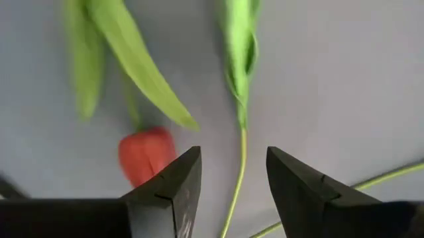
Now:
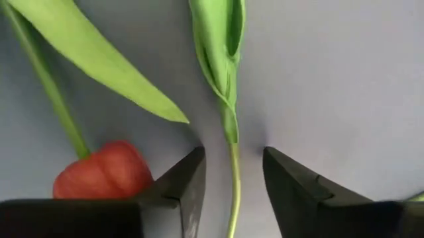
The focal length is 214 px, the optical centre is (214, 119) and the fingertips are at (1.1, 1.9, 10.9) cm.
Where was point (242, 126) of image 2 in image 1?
[251, 114]
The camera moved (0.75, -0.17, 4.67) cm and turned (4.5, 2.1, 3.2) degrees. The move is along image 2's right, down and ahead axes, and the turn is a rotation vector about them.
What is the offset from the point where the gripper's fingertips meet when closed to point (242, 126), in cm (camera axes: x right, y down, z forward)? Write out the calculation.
Match in image 1: (251, 114)
Lens distortion: small
With the camera's turn undone = (251, 114) rotated by (-4.5, -2.1, -3.2) degrees = (243, 129)
Shift in y = 129 - 126 = 3 px, too small to triangulate
Depth ≈ 10.5 cm
Right of the camera = (x - centre x) * depth / focal length = (242 - 214) * 10.5 / 214 = 1.4 cm
Down from the camera = (y - centre y) * depth / focal length = (126 - 119) * 10.5 / 214 = 0.3 cm
From the fingertips = (right, down, depth) - fingertips = (1.4, 0.3, 10.5) - (1.1, 1.9, 10.9) = (0.3, -1.6, -0.4) cm
If I closed now, would that point be between the fingertips? maybe
